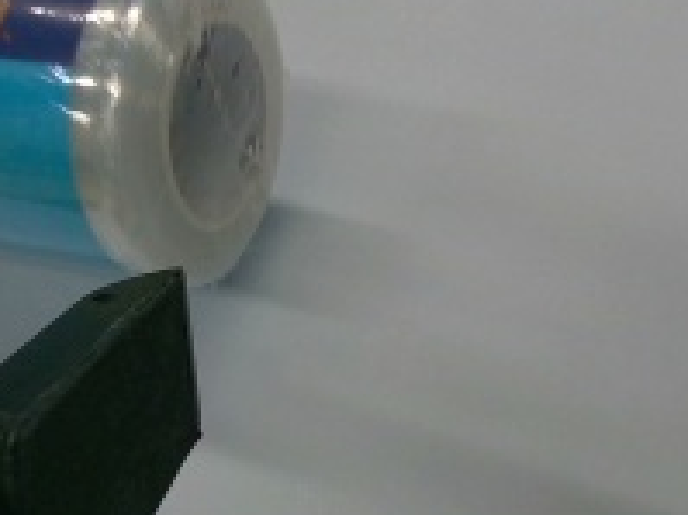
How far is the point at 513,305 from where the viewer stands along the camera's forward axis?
0.512 ft

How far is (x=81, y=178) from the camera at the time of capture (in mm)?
125

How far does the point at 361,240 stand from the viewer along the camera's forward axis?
0.17 meters

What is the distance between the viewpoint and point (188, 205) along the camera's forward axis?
0.14 m

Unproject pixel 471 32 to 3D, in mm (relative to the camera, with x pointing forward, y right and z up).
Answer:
(214, 37, 65)

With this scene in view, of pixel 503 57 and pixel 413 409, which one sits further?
pixel 503 57

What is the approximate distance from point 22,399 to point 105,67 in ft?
0.24

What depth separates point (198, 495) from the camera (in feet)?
0.46

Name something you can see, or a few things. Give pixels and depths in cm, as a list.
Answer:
- roll (178, 101): 13.1 cm

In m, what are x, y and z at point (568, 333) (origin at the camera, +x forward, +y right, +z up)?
(0.151, 0.046, -0.016)

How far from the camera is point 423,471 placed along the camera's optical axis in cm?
13.7

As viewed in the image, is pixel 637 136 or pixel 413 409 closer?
pixel 413 409

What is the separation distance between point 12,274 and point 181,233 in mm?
61

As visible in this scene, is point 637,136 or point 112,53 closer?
point 112,53

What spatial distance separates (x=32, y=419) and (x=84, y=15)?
0.08m

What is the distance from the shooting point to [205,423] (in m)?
0.15

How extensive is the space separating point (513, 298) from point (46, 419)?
0.11 m

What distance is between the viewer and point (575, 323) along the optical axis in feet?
0.50
